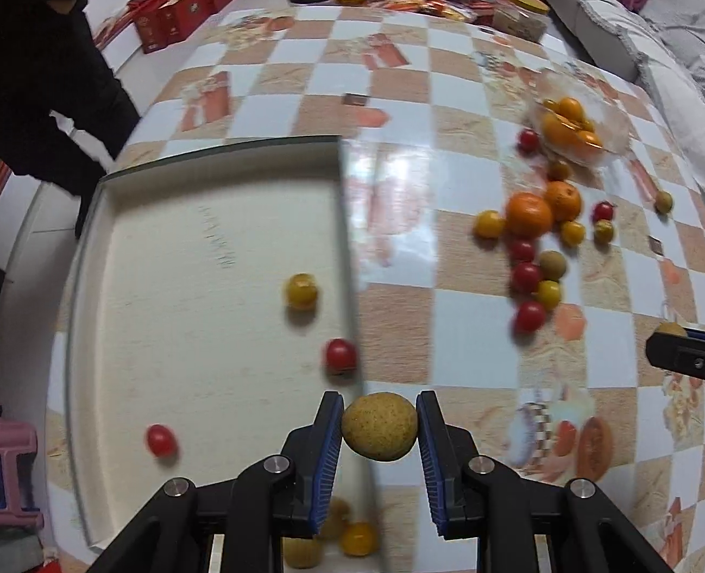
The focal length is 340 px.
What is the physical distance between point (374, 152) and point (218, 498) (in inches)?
10.50

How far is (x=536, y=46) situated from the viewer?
37.0 cm

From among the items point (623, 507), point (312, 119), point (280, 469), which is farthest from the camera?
point (312, 119)

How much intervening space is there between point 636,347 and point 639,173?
0.234 m

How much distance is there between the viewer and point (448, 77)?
1.033ft

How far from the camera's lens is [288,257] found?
0.750 ft

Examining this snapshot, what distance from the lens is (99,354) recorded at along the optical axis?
7.86 inches

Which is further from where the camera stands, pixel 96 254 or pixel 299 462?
pixel 96 254

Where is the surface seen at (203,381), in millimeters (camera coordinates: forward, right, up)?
(197, -98, -60)

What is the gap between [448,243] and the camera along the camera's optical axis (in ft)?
0.782

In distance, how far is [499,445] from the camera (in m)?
0.187

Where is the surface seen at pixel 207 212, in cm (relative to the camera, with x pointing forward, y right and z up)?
(24.0, -11.3, 5.9)

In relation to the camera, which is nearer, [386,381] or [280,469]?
[280,469]

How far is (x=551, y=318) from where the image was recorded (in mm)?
218

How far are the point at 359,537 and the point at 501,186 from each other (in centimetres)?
28.3

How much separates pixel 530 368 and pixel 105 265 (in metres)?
0.340

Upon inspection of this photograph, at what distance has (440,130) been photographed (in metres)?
0.281

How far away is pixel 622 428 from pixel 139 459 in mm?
365

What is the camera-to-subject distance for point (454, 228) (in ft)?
0.797

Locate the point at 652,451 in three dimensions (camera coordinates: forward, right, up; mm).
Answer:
(174, 257, -137)

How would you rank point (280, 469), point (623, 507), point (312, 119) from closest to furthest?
point (280, 469) < point (623, 507) < point (312, 119)

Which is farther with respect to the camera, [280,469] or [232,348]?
[232,348]

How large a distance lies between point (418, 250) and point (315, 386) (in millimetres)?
118
